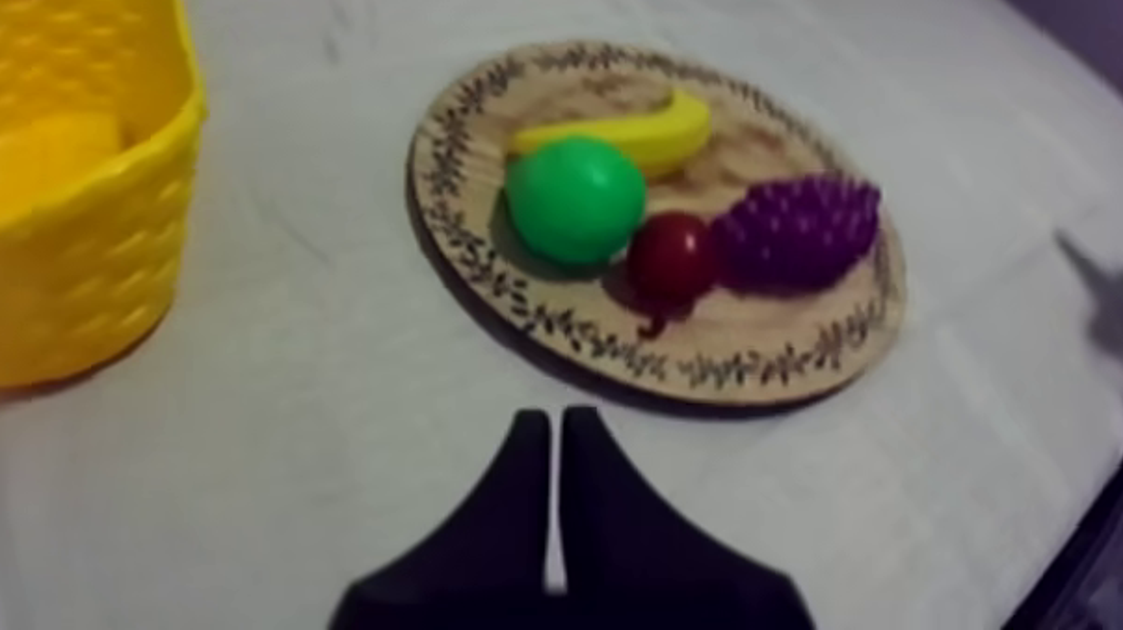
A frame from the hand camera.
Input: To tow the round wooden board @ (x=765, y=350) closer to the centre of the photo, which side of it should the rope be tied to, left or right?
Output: left
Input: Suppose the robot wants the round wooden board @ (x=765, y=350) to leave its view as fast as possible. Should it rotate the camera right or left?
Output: left
